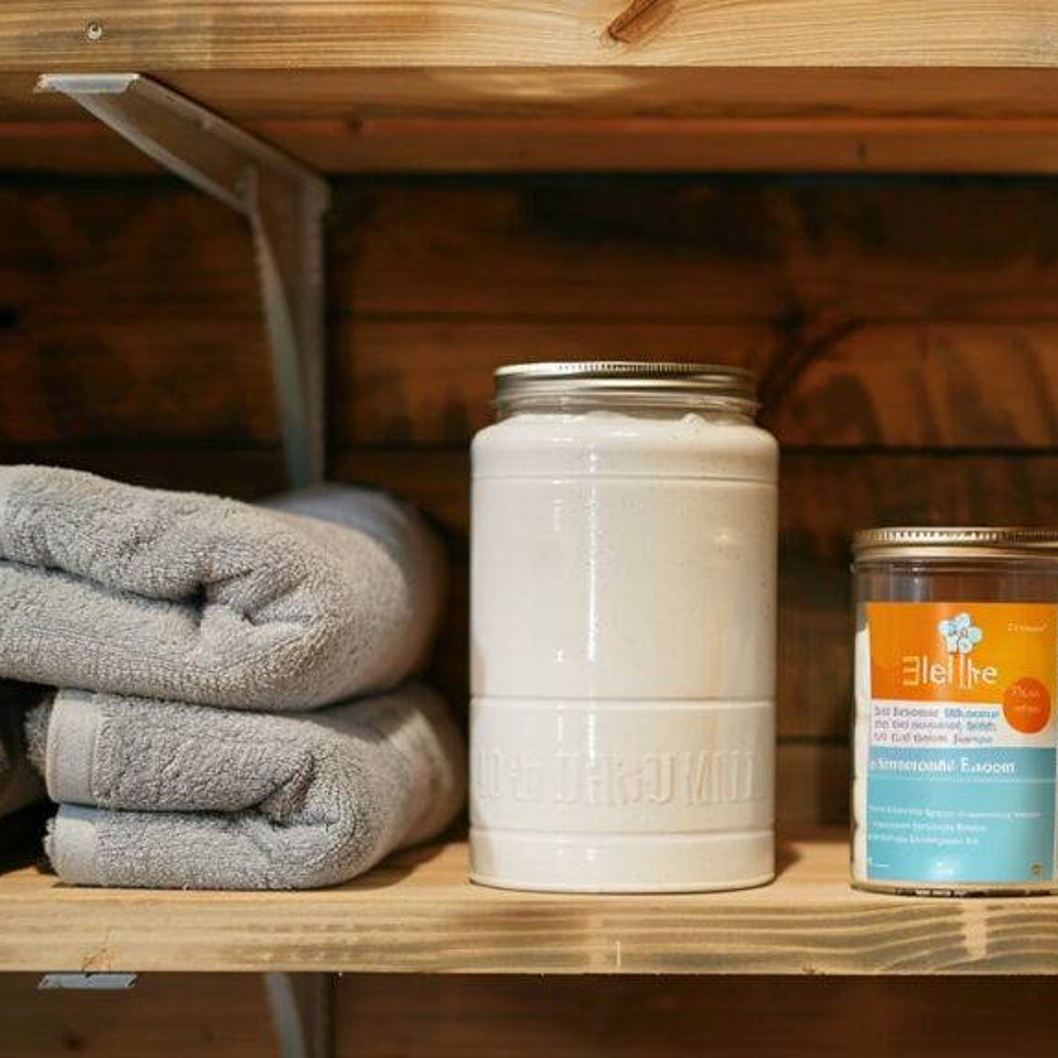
### Is the laundry soda canister located at (622, 631)'s width under 0.06 m? Reply YES or NO.
NO

### Length of the laundry soda canister located at (622, 631)? Reply in plain English.
Roughly 0.221 m at its longest.

### Give the depth of the laundry soda canister located at (622, 631) relative to the camera. Reply in plain English.
Roughly 1.168 m.

